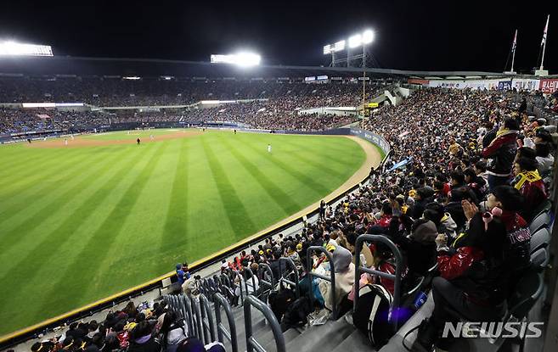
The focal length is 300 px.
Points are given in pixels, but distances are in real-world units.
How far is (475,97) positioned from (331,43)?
138 ft

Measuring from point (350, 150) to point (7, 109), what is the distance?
71355mm

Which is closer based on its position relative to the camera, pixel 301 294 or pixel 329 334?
pixel 329 334

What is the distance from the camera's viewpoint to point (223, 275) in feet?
25.4

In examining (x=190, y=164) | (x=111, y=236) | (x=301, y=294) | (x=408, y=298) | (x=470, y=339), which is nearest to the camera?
(x=470, y=339)

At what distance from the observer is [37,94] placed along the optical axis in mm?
68881

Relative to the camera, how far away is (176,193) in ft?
65.8

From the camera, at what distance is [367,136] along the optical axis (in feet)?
130

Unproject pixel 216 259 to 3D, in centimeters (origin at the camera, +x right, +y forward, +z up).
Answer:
(-256, 1218, -343)

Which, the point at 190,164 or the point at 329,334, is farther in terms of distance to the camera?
the point at 190,164

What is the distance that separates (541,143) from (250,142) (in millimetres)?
36336

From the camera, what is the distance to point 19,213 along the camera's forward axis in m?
17.3

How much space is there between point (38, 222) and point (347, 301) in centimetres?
1841

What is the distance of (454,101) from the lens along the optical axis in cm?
3196

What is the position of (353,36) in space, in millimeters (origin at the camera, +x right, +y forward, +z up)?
(14804, 58934, 27727)

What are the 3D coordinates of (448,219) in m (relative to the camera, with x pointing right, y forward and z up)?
(2.77, 4.88, -0.71)

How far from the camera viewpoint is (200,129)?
65.1 m

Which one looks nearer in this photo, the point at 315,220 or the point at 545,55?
the point at 315,220

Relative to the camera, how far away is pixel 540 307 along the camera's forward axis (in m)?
2.84

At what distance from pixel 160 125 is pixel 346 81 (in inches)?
1804

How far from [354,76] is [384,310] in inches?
2704

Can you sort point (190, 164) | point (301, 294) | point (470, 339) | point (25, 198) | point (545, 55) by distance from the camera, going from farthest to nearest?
point (545, 55) > point (190, 164) > point (25, 198) > point (301, 294) > point (470, 339)

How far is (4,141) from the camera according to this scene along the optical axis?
50446 millimetres
